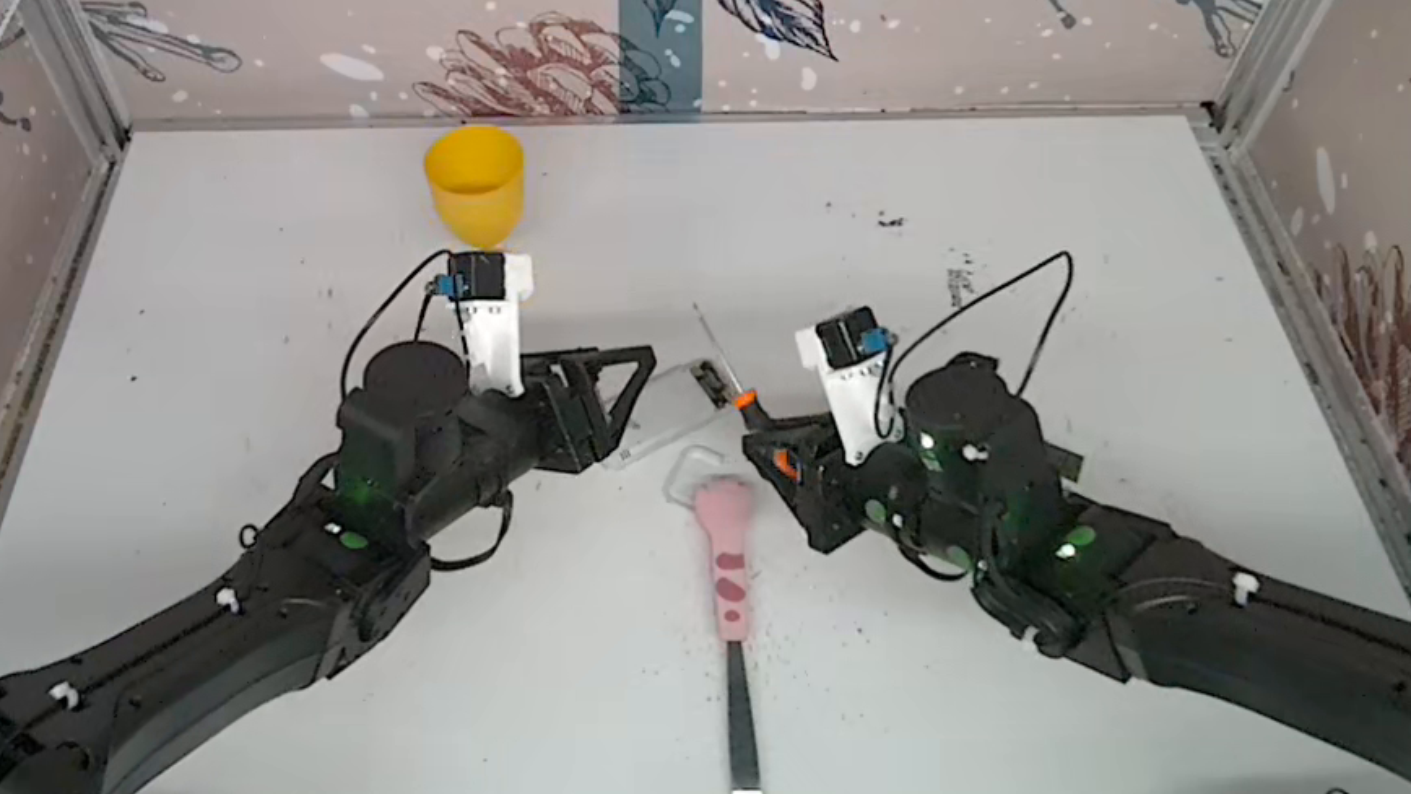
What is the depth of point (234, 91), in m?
1.249
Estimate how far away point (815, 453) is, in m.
0.757
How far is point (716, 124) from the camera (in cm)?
127.2
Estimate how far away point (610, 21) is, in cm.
120.0
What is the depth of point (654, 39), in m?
1.214
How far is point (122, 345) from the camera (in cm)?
106.4
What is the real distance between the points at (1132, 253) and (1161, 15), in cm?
25.5
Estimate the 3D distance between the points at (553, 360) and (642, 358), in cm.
6.5
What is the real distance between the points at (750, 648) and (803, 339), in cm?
26.9
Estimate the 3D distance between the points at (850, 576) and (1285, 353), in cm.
46.5
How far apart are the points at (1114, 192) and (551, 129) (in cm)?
57.7
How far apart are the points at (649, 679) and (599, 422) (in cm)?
25.4
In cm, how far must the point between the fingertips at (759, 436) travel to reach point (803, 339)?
11.3
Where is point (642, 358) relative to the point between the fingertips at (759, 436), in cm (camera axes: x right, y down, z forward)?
-8.5, -6.2, -6.0
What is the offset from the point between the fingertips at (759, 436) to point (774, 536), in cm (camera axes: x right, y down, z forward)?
2.4, 9.7, 10.1
